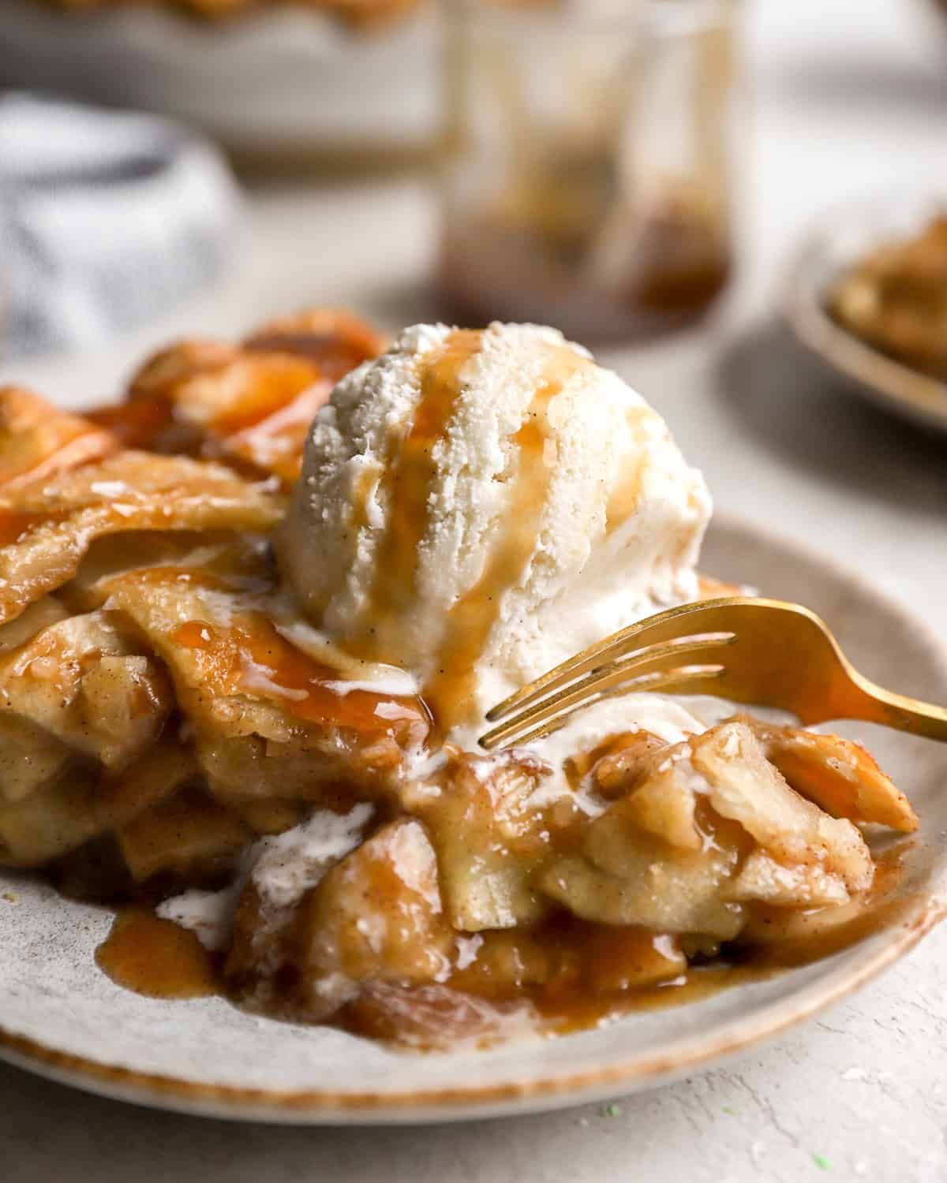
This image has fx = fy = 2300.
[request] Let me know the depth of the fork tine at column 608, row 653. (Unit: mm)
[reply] 303 millimeters
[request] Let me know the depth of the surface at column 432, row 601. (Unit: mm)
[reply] 299 millimeters
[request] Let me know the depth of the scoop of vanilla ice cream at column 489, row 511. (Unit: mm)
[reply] 300 millimeters
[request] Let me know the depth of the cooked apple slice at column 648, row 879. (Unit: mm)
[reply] 280 millimeters
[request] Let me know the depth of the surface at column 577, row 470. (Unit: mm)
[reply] 304 millimeters
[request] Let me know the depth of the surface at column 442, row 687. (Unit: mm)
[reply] 301 millimeters
